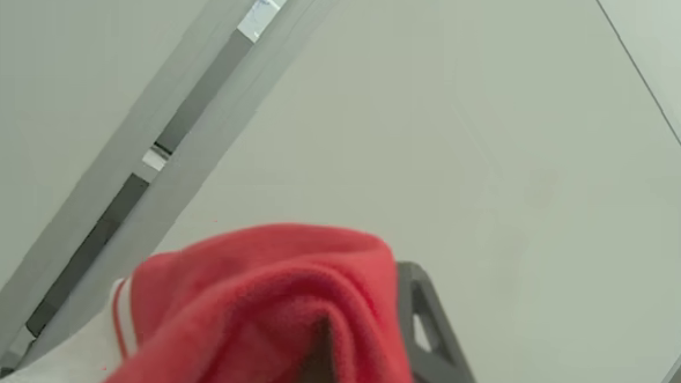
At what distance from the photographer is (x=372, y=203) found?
2.054 ft

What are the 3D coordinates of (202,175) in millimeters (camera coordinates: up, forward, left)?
(14, 539, 128)

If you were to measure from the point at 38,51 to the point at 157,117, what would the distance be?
0.336 ft

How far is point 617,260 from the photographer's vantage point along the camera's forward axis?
0.852 m

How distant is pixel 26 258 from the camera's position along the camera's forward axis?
0.496m

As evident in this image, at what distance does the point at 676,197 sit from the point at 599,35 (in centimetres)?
34.3

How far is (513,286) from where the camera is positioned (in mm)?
767

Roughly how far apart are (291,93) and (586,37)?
0.384 metres

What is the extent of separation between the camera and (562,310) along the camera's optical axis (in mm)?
829

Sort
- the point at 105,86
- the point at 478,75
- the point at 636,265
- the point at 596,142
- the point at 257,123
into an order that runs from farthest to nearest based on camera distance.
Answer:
1. the point at 636,265
2. the point at 596,142
3. the point at 478,75
4. the point at 257,123
5. the point at 105,86

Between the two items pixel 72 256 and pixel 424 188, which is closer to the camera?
pixel 72 256

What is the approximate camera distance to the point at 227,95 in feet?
1.723

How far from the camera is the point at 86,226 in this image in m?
0.511

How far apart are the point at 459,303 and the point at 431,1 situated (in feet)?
1.227

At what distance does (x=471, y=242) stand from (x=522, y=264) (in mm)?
106

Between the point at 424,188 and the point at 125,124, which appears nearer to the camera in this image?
the point at 125,124

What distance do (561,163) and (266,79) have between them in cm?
41.5

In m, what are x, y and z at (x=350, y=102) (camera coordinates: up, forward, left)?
(0.089, 0.577, -0.011)

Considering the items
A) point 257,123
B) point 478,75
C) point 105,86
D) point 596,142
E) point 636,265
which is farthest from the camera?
point 636,265

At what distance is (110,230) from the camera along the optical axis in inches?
20.58

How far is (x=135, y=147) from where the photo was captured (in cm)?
50.9

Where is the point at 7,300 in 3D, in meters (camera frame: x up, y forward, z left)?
(-0.096, 0.499, 0.292)
